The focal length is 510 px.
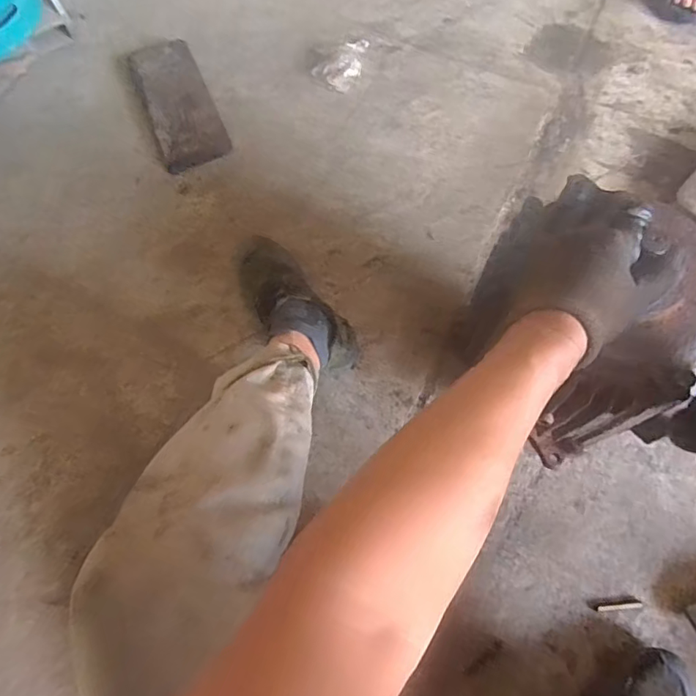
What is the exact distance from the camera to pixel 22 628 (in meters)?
0.645

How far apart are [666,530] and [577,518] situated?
106 millimetres

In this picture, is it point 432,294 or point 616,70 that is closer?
point 432,294

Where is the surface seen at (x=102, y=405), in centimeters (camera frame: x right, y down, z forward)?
(-35.8, 8.4, 73.9)

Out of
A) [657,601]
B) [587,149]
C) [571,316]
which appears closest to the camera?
[571,316]

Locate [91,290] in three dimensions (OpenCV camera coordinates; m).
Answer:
(-0.414, -0.093, 0.819)

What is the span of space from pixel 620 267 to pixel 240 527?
0.361m

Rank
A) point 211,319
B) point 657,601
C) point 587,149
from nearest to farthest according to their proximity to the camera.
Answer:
1. point 657,601
2. point 211,319
3. point 587,149

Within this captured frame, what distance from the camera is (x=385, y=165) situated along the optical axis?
88.5cm

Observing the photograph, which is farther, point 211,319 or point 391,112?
point 391,112

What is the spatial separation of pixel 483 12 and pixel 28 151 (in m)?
0.931

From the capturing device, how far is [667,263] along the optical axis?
1.261 feet

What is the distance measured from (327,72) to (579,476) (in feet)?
2.669

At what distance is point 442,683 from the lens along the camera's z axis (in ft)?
1.996

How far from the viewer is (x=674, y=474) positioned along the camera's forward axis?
2.193 feet

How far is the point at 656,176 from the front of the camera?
0.852 m

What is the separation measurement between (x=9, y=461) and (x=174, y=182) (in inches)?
20.10

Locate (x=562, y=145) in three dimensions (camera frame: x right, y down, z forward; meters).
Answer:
(0.375, -0.354, 0.885)

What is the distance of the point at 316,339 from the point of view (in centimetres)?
66.3

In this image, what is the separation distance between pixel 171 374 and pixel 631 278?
2.031 feet

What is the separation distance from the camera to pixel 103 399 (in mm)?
743

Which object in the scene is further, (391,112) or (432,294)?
(391,112)

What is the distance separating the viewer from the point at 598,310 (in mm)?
365
